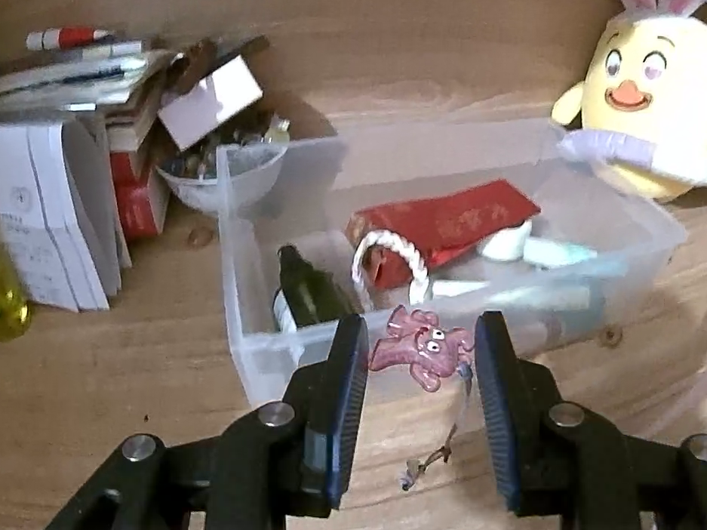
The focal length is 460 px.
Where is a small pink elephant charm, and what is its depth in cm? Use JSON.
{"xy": [419, 346], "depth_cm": 12.8}
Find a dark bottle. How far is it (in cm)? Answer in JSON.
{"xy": [302, 295], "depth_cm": 24.3}
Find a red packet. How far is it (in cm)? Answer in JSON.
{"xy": [450, 220], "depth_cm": 31.8}
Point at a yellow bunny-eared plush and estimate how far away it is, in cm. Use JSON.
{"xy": [653, 121], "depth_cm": 34.9}
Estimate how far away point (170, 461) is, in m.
0.067
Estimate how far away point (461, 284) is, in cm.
27.9
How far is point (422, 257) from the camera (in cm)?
27.6
